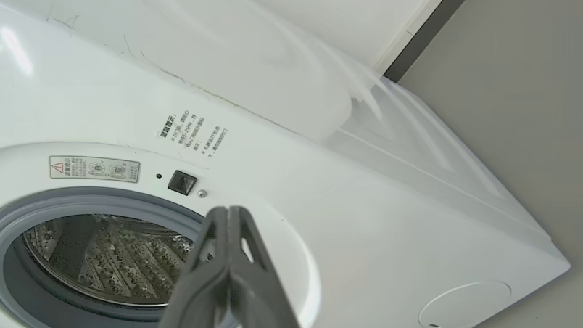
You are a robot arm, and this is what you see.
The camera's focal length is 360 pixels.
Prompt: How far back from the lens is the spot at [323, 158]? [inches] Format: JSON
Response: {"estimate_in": 12.2}

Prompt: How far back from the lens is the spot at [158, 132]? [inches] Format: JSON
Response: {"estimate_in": 10.6}

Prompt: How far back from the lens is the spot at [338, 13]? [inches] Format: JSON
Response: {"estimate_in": 33.2}

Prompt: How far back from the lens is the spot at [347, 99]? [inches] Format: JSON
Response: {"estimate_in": 18.9}

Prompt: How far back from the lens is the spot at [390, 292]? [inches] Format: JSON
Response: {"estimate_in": 17.3}

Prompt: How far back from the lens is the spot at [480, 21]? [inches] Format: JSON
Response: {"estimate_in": 31.5}

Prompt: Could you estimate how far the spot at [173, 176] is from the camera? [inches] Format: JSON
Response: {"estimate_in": 12.5}

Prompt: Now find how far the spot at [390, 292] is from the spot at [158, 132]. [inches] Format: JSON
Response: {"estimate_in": 12.9}

